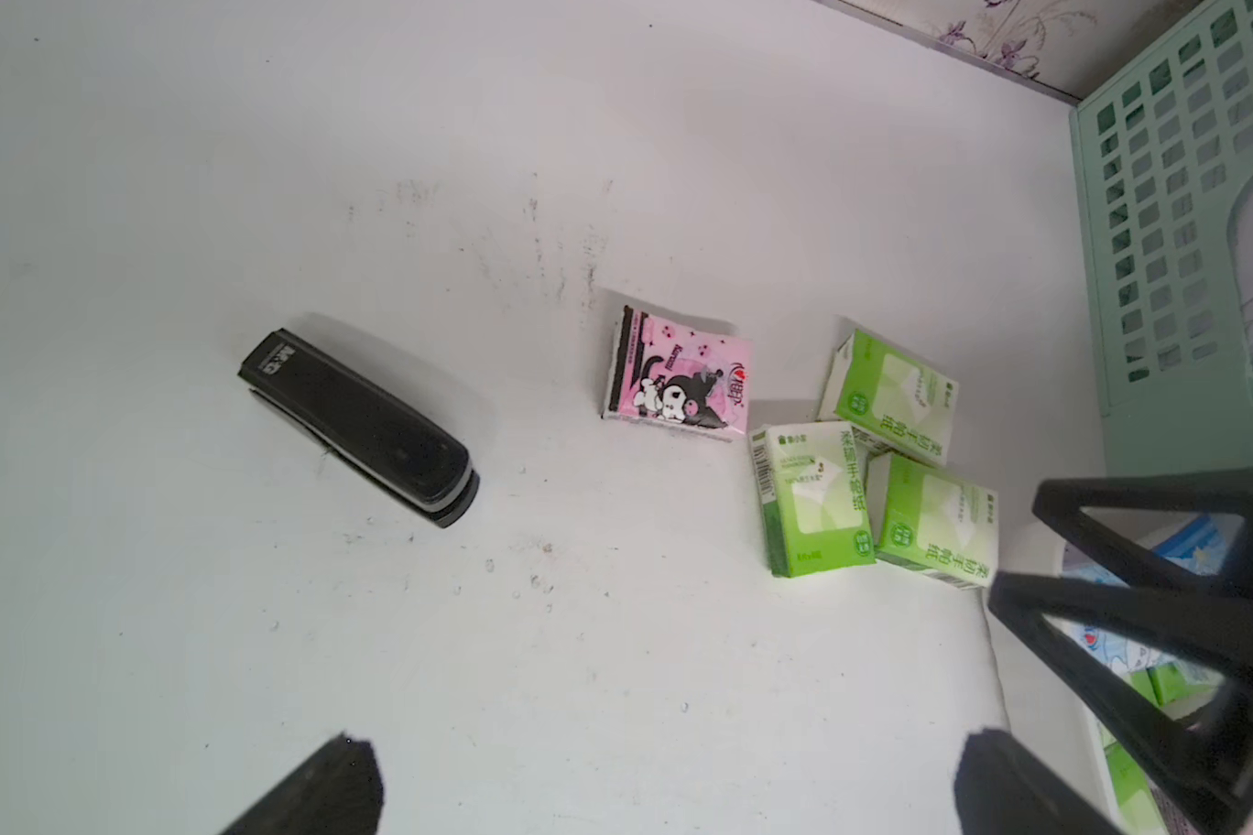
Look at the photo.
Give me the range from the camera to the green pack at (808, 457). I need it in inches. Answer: The camera is 12.7 in from the green pack at (808, 457).
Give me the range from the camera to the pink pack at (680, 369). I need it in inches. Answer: The camera is 12.4 in from the pink pack at (680, 369).
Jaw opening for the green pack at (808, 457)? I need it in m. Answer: 0.057 m wide.
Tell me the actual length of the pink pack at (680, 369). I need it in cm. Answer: That's around 7.1 cm.
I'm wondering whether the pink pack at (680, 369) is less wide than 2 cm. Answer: no
